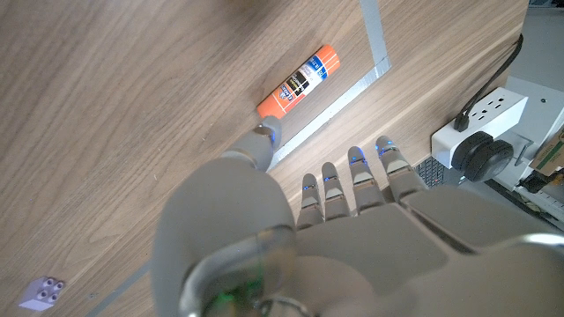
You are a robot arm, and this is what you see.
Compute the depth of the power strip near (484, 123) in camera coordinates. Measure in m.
0.347
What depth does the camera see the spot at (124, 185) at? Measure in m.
0.252
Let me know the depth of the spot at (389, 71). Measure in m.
0.273
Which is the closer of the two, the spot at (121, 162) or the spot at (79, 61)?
spot at (79, 61)
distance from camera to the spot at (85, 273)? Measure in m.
0.325
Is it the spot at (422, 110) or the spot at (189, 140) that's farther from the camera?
spot at (422, 110)
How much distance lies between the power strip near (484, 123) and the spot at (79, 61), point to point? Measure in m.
0.563
